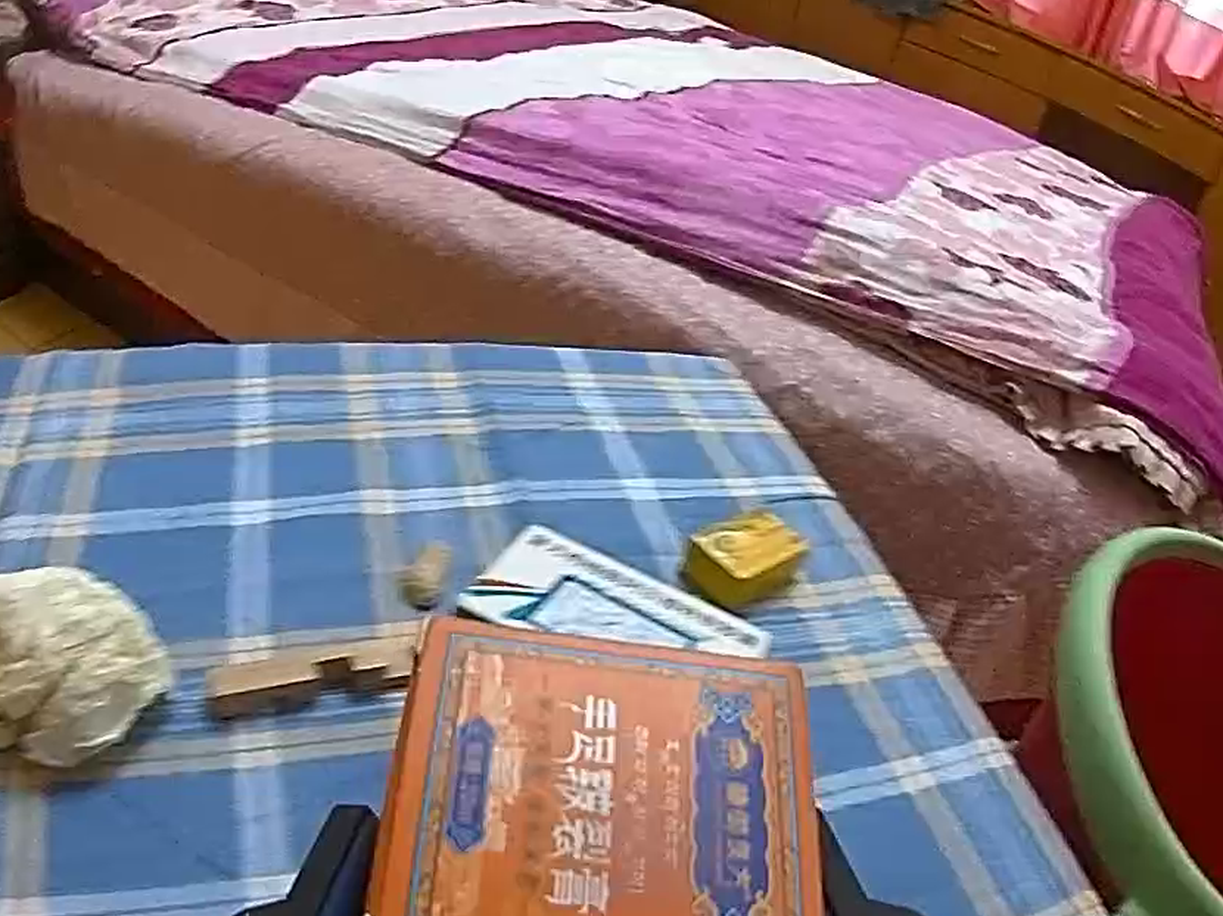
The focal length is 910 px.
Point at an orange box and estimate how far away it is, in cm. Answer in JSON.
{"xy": [594, 879], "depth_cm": 9.1}
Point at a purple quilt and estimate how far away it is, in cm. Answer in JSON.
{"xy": [668, 168], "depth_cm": 84.6}
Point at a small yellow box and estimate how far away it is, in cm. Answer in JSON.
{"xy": [741, 560], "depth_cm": 32.0}
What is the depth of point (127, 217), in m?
1.131
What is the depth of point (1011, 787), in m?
0.285
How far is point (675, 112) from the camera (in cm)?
116.6
